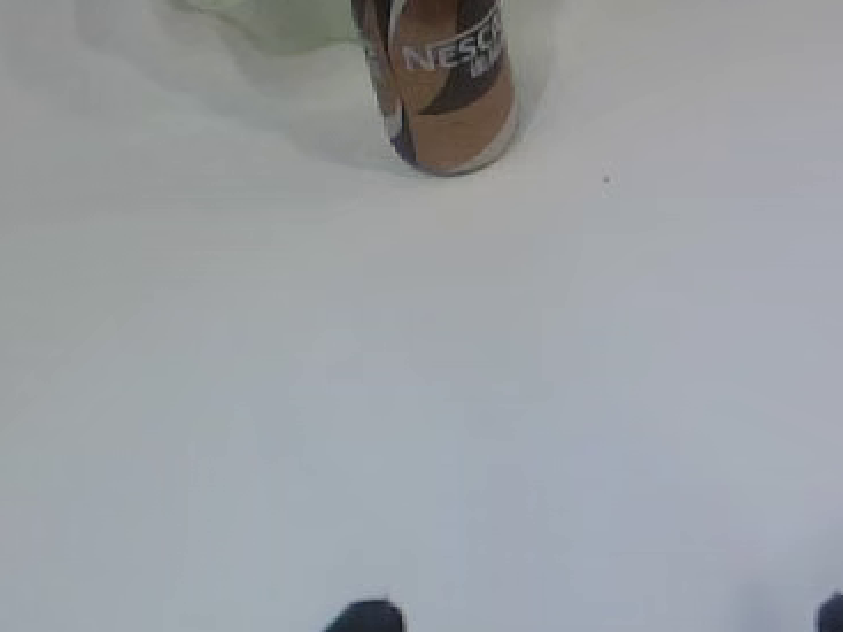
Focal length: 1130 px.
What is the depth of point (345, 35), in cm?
54.6
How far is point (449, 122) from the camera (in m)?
0.461
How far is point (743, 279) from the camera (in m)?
0.437
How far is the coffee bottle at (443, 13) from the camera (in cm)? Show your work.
True size ≈ 5.4 cm
Endpoints: (358, 28), (496, 5)
Size in pixels = √((496 − 358)² + (28 − 5)²) = 140 px
Depth = focal length × true size / size in pixels = 1130 × 5.4 / 140 = 43.6 cm
